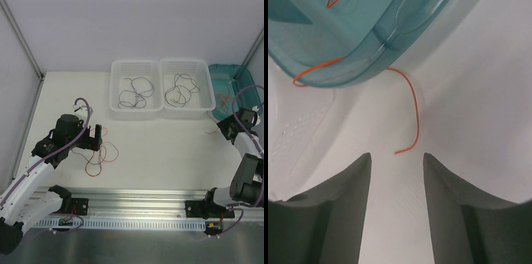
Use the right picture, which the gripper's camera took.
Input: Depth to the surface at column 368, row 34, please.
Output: 14.1 cm
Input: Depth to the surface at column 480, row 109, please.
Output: 19.9 cm
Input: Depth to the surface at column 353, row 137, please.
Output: 27.6 cm
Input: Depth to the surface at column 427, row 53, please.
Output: 21.2 cm
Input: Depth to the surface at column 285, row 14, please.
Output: 21.2 cm
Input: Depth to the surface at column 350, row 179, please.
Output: 9.4 cm
